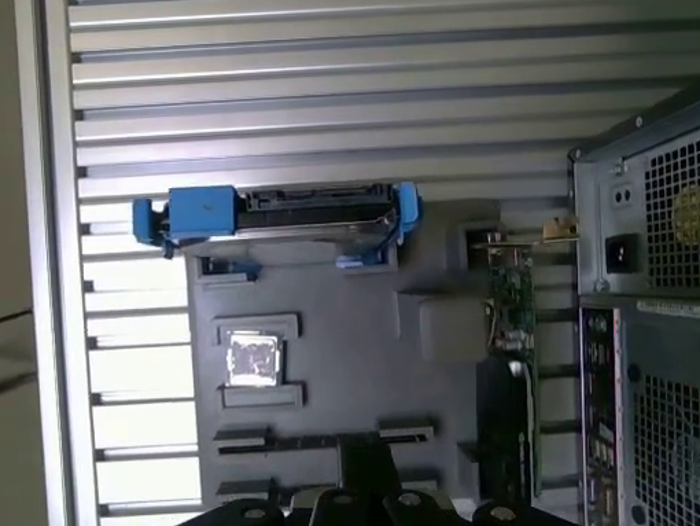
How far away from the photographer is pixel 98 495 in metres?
0.36

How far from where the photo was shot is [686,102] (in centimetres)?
26.5

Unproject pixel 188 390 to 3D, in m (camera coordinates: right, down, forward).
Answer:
(-0.112, 0.089, 0.369)

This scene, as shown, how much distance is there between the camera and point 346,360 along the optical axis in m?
0.37

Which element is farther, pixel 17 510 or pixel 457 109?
pixel 17 510

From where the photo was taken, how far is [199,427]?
1.186 ft

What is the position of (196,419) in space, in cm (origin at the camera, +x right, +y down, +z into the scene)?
(-10.5, 10.7, 36.2)

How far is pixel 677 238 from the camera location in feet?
0.98

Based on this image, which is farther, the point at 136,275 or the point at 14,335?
the point at 14,335

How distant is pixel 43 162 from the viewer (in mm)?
370

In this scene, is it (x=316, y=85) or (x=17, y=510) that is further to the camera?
(x=17, y=510)

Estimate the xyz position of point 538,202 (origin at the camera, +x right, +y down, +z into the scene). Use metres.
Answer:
(0.131, -0.042, 0.387)

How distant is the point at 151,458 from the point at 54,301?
12.9 cm

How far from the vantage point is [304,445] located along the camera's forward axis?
0.35 meters

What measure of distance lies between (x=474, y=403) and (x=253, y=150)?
231mm

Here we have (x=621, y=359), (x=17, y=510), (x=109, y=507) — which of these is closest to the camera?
(x=621, y=359)

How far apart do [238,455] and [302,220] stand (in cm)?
20.4

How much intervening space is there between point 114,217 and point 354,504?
0.32 meters

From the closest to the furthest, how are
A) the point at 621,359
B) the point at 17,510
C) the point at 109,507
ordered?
the point at 621,359
the point at 109,507
the point at 17,510

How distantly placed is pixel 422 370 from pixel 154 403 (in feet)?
0.61

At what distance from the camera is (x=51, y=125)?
37.5 centimetres

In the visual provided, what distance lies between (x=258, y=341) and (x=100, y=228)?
138 millimetres

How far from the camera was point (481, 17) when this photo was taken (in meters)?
0.39
